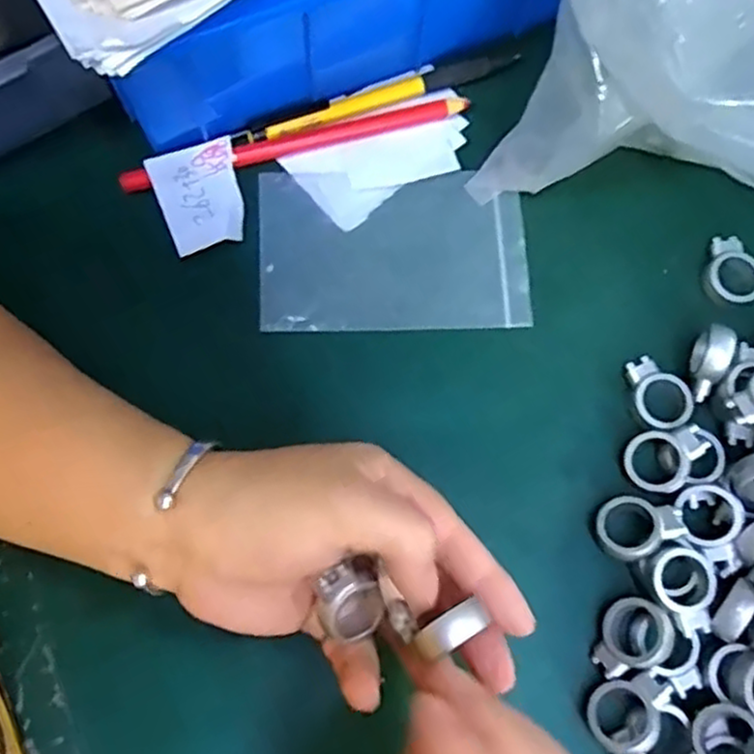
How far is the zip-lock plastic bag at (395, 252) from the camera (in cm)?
33.5
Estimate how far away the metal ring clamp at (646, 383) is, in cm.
31.9
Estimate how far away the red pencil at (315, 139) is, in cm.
34.3
